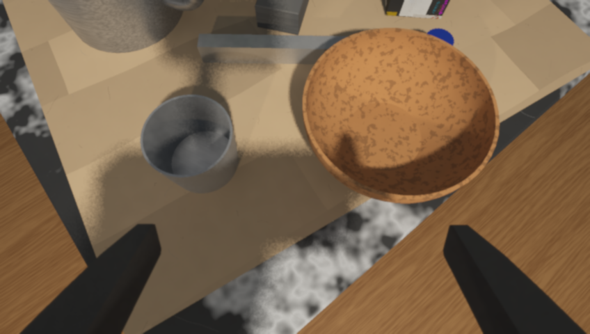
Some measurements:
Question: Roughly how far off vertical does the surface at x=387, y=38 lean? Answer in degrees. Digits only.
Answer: 5

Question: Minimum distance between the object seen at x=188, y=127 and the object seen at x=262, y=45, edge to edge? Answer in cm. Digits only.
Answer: 5

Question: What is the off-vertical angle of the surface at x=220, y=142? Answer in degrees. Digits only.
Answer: 90

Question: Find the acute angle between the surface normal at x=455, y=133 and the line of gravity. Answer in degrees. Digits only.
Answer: 45

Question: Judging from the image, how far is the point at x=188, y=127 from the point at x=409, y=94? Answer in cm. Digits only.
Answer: 15

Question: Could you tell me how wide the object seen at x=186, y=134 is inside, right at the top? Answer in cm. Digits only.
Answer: 5

